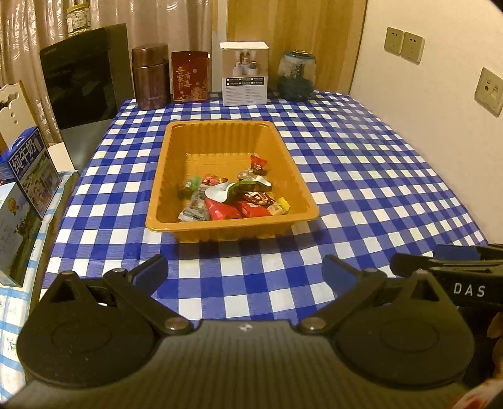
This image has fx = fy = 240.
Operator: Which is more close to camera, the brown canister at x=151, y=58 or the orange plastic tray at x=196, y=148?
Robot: The orange plastic tray
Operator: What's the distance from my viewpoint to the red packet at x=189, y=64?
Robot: 575 mm
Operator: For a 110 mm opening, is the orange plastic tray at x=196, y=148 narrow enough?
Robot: No
